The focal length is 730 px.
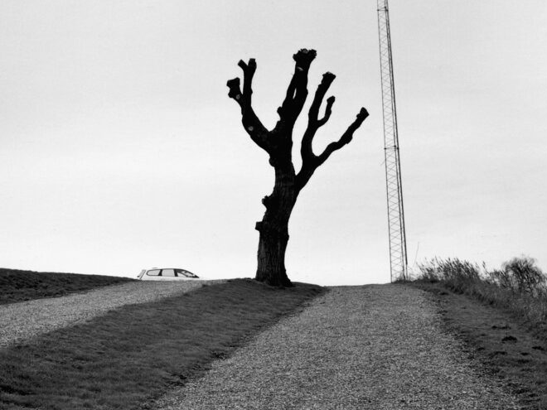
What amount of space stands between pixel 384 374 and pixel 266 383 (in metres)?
2.03

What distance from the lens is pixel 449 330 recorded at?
1685 cm

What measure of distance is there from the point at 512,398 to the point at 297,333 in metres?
7.34

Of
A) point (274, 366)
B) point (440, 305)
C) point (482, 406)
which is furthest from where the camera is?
point (440, 305)

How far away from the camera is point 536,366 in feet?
41.1

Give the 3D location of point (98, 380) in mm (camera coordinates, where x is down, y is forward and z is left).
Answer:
(2959, 12144, 2948)

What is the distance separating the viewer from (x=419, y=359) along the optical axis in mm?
13793

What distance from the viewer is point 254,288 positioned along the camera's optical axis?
26736 mm

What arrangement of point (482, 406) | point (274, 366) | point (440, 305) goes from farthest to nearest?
point (440, 305), point (274, 366), point (482, 406)

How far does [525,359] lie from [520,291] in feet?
28.0

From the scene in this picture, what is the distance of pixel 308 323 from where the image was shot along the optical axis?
19.2 m

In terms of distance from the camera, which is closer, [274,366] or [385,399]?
[385,399]

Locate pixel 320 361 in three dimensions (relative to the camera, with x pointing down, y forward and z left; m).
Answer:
(2.96, 13.90, -0.88)

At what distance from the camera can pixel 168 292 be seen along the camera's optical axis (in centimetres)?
2397

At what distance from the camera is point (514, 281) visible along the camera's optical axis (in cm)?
2242

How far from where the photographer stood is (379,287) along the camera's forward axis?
98.0ft

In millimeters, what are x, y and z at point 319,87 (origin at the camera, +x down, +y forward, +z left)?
(-4989, 31301, -1937)

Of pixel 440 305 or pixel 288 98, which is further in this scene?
pixel 288 98

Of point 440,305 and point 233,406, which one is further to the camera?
point 440,305

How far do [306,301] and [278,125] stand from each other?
314 inches

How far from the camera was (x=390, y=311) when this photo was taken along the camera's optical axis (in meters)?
20.7

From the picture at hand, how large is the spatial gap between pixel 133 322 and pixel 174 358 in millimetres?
3414

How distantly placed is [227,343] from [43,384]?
5.47 meters
